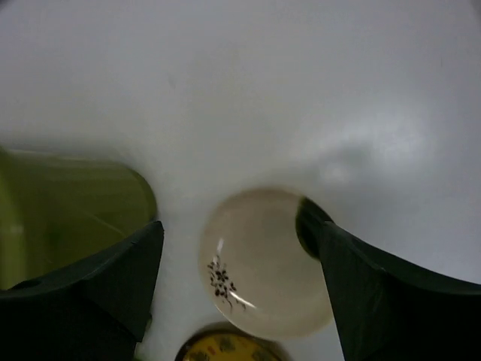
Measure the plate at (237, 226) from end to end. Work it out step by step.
Real span ≈ 15.1 cm
Edges: (238, 195), (281, 339)
Apparent span = √((281 − 238)² + (339 − 195)²) = 150 px
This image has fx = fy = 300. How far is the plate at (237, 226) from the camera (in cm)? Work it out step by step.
Depth = focal length × real span / apparent span = 300 × 15.1 / 150 = 30.2 cm
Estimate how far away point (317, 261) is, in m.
0.28
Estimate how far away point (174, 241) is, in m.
0.33
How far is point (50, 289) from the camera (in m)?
0.07
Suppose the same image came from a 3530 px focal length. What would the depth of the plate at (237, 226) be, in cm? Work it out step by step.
Depth = focal length × real span / apparent span = 3530 × 15.1 / 150 = 355.4 cm
